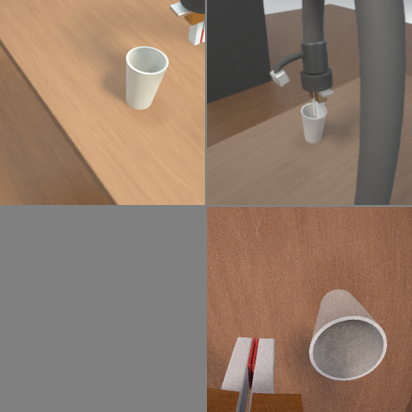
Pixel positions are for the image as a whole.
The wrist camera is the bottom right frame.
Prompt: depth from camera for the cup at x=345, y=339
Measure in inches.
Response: I'd say 8.8 in.

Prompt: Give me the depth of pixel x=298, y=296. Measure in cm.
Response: It's about 24.6 cm away.

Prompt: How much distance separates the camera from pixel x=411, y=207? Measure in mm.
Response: Maybe 193 mm.

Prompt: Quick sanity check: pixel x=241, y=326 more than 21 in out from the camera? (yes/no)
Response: no

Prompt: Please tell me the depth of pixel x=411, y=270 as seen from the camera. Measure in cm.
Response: It's 22.6 cm away.

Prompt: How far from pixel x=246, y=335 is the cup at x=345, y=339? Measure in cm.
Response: Looks like 14.9 cm.

